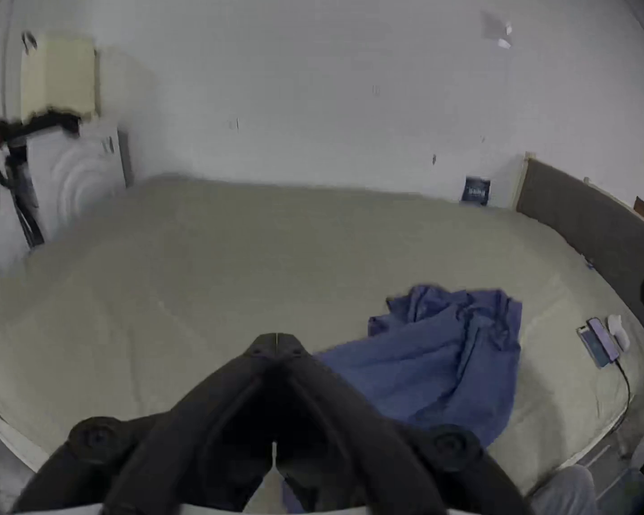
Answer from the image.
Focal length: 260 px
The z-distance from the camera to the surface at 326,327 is 42.6 cm.
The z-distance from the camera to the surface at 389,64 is 89.5 cm.
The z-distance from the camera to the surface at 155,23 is 66.9 cm.
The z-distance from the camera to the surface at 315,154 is 110.3 cm.
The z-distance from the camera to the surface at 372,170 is 115.3 cm.
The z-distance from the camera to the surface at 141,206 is 72.8 cm.
